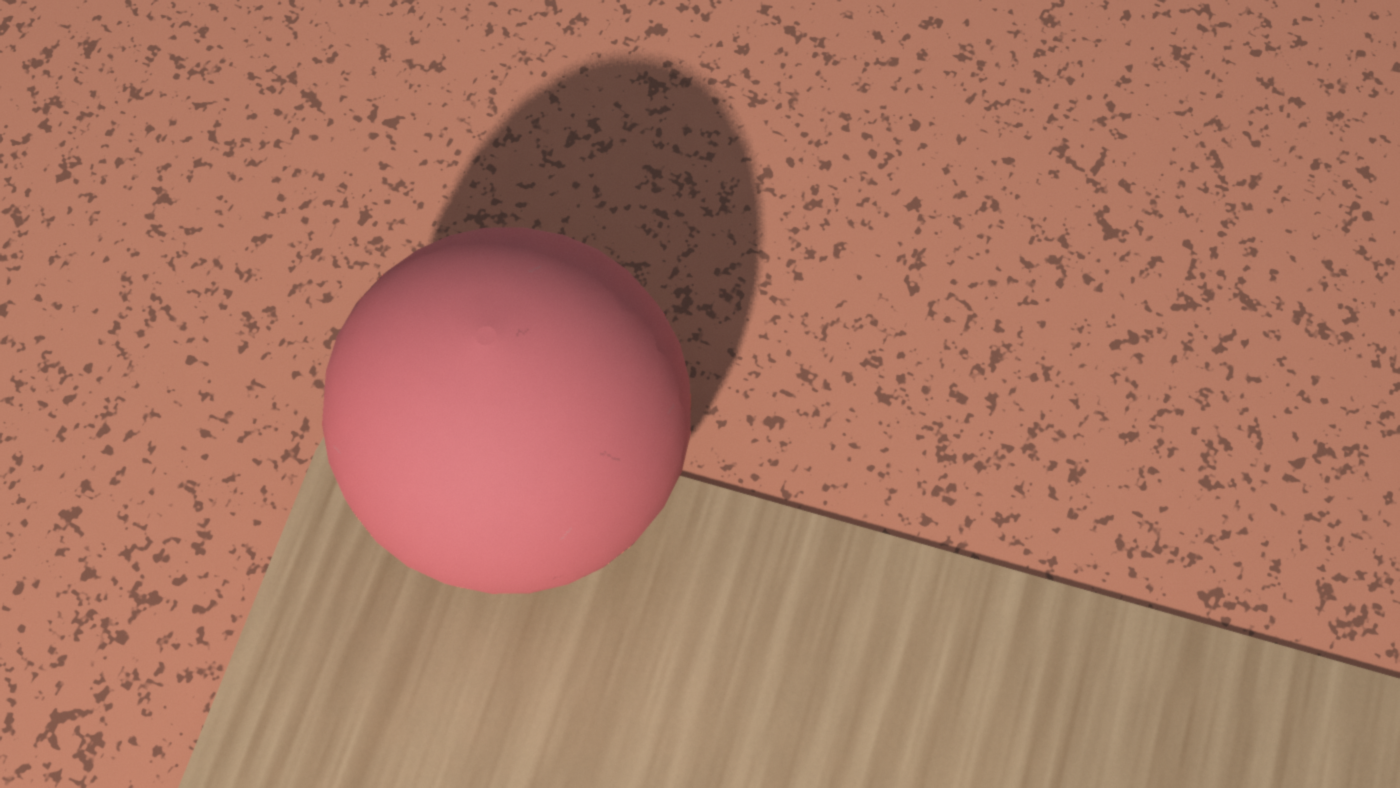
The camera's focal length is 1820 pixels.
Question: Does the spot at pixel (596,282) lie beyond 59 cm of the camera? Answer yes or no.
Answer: No

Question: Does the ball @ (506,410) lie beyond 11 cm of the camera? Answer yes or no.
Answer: Yes

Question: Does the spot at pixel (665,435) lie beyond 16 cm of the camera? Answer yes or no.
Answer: Yes

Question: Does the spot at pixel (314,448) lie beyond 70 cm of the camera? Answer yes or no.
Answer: No

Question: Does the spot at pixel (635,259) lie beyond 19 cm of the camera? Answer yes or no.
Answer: Yes

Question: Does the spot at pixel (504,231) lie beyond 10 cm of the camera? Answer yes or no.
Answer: Yes

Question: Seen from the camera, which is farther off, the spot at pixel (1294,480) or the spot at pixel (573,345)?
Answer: spot at pixel (1294,480)

